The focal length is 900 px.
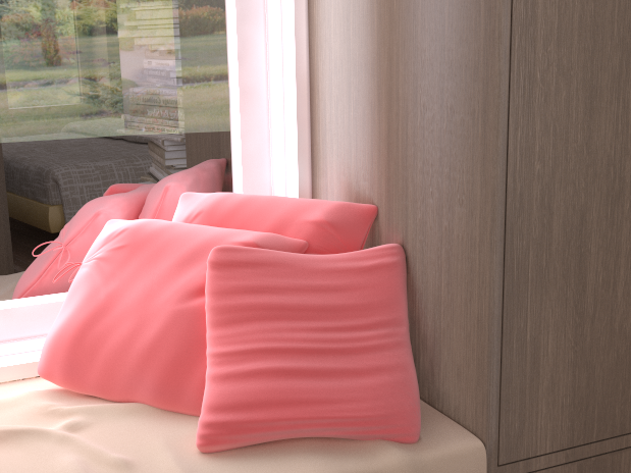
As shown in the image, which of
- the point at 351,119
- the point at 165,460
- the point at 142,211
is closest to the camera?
the point at 165,460

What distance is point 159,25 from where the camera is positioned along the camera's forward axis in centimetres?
177

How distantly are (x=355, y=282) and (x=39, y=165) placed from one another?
68cm

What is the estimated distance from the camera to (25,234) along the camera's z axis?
5.69ft

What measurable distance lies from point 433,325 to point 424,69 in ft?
1.35

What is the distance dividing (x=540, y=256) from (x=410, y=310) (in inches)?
10.6

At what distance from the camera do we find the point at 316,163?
1.82 meters

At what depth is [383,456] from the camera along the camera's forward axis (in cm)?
133

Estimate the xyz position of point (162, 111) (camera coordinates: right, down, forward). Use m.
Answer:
(-0.31, -0.25, 1.81)

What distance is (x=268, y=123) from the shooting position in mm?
1892

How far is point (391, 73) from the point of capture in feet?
4.98

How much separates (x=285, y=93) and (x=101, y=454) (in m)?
0.84

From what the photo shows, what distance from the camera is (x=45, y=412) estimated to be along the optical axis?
1.48 meters

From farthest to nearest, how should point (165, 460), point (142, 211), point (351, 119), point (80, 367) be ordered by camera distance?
point (142, 211), point (351, 119), point (80, 367), point (165, 460)

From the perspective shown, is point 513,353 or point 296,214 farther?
point 296,214

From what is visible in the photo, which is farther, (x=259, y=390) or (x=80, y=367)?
(x=80, y=367)

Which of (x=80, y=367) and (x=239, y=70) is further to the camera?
(x=239, y=70)

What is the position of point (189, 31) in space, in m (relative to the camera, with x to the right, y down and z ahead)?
(-0.25, -0.41, 1.80)

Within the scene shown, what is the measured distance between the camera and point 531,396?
55.6 inches

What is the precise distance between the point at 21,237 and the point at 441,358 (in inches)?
33.1

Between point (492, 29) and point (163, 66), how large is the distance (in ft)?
2.50

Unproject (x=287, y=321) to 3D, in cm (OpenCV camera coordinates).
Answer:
(-4, 14, 143)

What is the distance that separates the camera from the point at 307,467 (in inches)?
51.1
